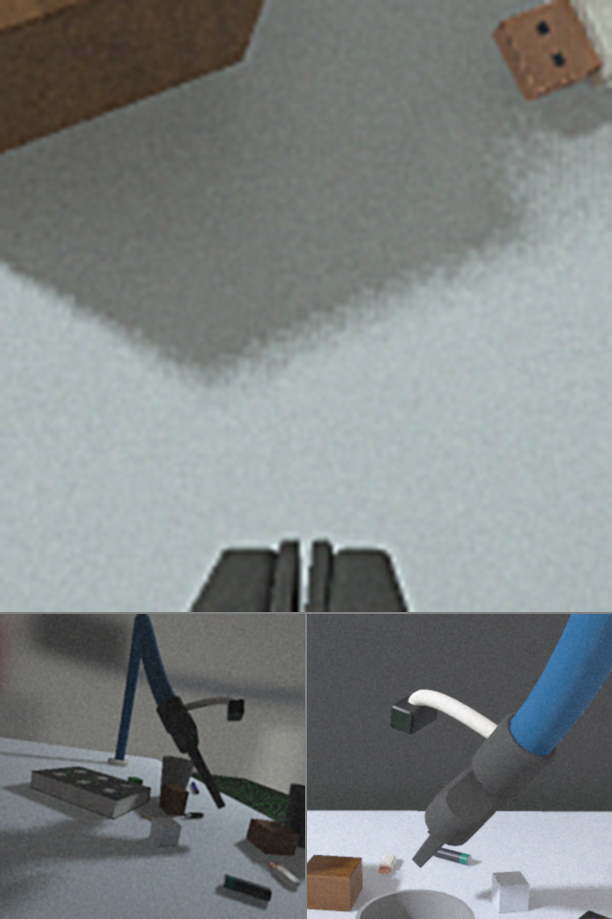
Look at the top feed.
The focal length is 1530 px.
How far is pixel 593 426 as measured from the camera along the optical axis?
21.9 cm

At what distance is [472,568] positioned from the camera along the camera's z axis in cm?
21.0

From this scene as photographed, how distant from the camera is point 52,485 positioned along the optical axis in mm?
203

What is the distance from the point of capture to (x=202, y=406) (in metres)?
0.209

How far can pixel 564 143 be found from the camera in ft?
0.753
